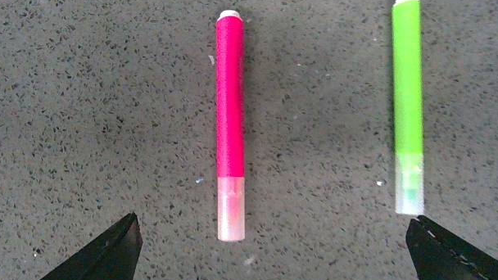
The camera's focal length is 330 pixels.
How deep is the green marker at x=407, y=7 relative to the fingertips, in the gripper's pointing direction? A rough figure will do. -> Approximately 13 cm.
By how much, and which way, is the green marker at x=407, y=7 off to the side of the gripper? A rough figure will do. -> Maybe 9 cm right.
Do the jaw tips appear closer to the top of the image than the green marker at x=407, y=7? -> No.
